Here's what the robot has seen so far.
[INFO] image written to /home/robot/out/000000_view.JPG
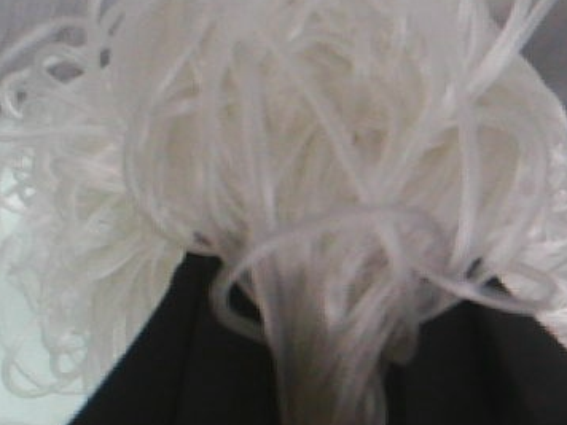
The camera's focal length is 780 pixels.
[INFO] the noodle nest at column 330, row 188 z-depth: 0.106 m.
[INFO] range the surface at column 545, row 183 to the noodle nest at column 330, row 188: 0.033 m.
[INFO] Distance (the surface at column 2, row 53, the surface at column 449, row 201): 0.195 m.
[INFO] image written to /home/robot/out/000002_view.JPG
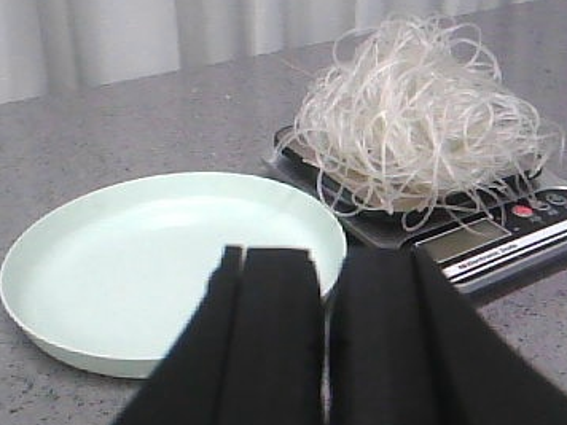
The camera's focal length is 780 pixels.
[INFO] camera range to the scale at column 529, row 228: 0.443 m.
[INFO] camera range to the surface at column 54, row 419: 0.362 m.
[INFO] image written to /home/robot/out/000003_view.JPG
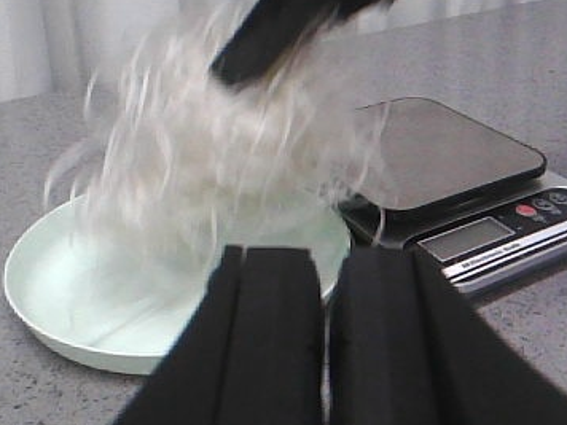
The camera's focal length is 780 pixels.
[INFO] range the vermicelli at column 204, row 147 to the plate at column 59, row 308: 0.130 m.
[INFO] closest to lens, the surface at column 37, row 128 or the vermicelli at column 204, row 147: The vermicelli at column 204, row 147.
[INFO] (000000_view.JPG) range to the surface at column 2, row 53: 0.257 m.
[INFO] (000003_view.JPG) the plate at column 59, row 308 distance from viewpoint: 0.425 m.
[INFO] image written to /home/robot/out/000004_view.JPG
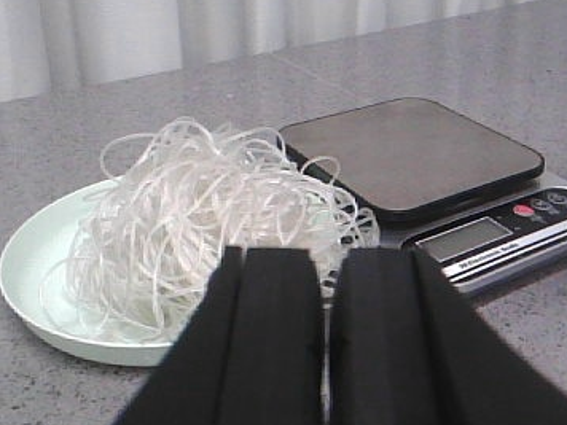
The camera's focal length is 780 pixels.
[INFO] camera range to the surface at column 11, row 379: 0.386 m.
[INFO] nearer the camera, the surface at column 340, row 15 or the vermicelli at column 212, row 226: The vermicelli at column 212, row 226.
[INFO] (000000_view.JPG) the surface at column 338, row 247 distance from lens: 0.095 m.
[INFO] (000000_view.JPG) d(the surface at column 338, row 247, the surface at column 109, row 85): 0.059 m.
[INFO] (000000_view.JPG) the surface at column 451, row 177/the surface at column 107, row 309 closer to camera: The surface at column 451, row 177.
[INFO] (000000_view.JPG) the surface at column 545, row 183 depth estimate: 0.114 m.
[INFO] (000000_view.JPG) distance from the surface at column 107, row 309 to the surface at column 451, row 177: 0.088 m.
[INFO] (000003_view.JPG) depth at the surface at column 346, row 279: 0.108 m.
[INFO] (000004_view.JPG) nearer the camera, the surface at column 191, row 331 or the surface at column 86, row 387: The surface at column 191, row 331.
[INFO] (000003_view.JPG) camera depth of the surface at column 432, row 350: 0.092 m.
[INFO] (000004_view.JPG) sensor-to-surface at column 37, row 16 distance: 0.711 m.
